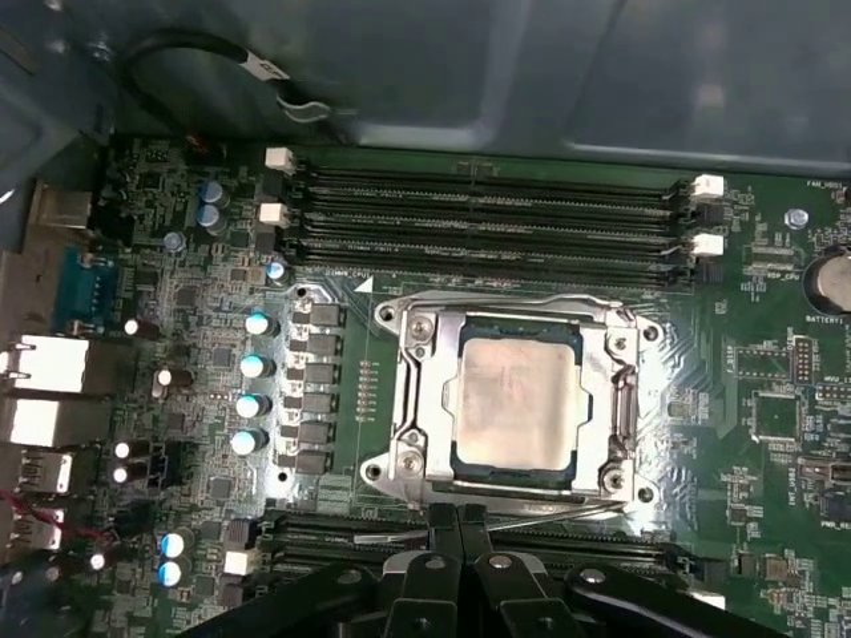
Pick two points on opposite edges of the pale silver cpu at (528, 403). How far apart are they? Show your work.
True span ≈ 8.4 cm
Edge pixels: (395, 399), (641, 408)
Span in pixels = sqrt((641 - 395)^2 + (408 - 399)^2) = 246 px
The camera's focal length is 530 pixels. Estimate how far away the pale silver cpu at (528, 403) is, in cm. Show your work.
Depth = focal length * true span / span in pixels = 530 * 8.4 / 246 = 18.1 cm
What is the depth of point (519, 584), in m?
0.103
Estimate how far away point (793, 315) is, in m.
0.187
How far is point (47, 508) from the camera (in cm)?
17.0
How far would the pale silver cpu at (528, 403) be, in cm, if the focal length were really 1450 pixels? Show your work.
Depth = focal length * true span / span in pixels = 1450 * 8.4 / 246 = 49.5 cm
